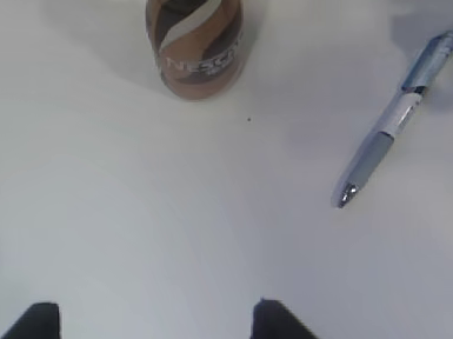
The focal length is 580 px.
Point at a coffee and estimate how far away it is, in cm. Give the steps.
Position in the image: (195, 26)
Opposite edges: (145, 14), (242, 11)
Apparent span = √((242 - 145)² + (14 - 11)²) = 97 px
True span ≈ 5.5 cm
Distance from the camera = focal length · true span / apparent span = 580 · 5.5 / 97 = 32.9 cm
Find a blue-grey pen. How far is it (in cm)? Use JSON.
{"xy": [395, 117], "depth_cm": 37.4}
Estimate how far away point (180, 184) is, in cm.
39.3
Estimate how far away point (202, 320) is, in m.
0.37
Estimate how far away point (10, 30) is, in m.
0.44
